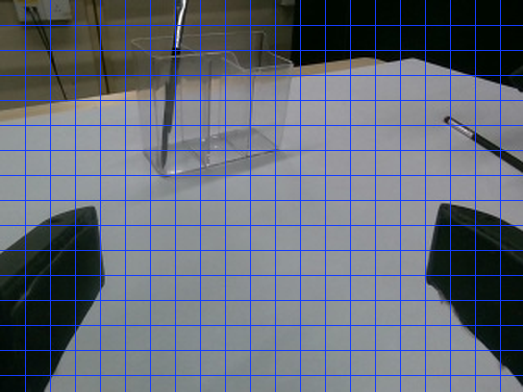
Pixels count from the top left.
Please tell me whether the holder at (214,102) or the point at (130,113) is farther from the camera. The point at (130,113).
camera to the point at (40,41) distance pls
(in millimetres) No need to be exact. Roughly 1201 millimeters.
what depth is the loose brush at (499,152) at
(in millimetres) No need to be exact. Roughly 390 millimeters.
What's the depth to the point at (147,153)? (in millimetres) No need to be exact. Roughly 321 millimeters.
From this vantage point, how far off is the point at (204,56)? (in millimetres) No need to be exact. Roughly 258 millimeters.
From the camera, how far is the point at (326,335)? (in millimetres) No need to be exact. Roughly 194 millimeters.
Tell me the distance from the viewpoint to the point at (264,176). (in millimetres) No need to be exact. Roughly 318 millimeters.
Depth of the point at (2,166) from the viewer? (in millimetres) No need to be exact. Roughly 291 millimeters.
